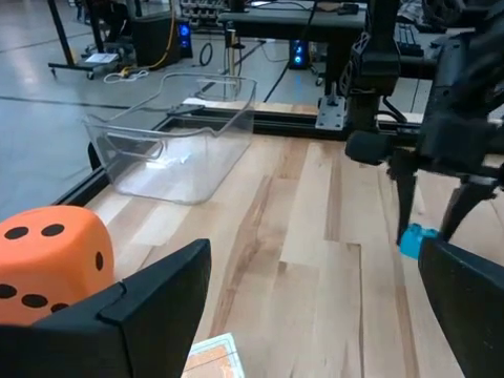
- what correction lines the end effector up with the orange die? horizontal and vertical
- Left by 19.7 cm; down by 8.4 cm
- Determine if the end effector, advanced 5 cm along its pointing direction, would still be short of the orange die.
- Yep
